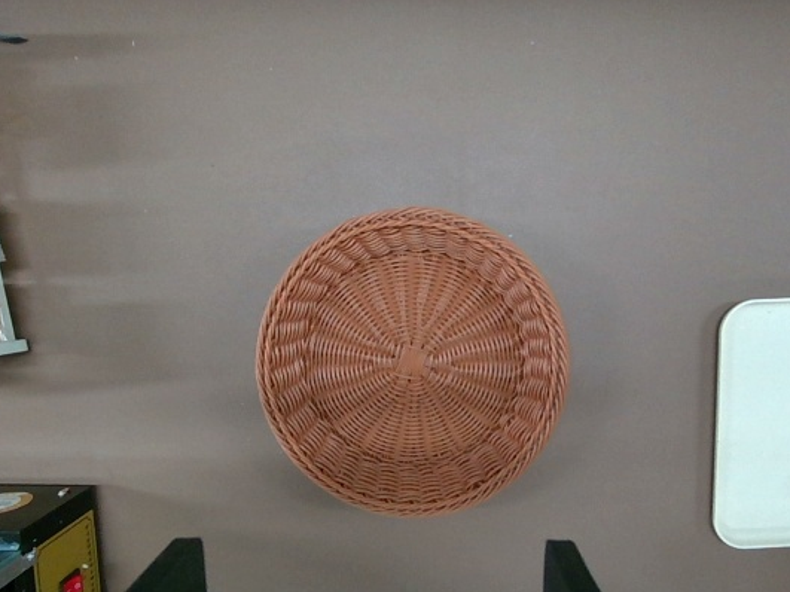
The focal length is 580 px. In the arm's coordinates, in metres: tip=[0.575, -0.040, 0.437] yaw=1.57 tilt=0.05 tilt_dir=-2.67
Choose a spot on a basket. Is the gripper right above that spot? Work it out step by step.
Basket: at (411, 360)
Going straight down, the gripper lands at: (418, 365)
Offset right in the picture: about -0.007 m
Offset up in the picture: about 0.005 m
Picture right, in the arm's axes = (cos(yaw), sin(yaw)) = (cos(1.57), sin(1.57)) = (0.001, 1.000)
Picture up, in the arm's axes = (-sin(yaw), cos(yaw)) = (-1.000, 0.001)
Move = offset right * picture right + offset up * picture up = -0.007 * (0.001, 1.000) + 0.005 * (-1.000, 0.001) = (-0.005, -0.007) m
Target = tip + move = (0.575, -0.040) + (-0.005, -0.007) = (0.570, -0.047) m
Length of the move = sqrt((-0.005)^2 + (-0.007)^2) = 0.009 m
Lined up (within 0.02 m)? 0.009 < 0.02, so yes
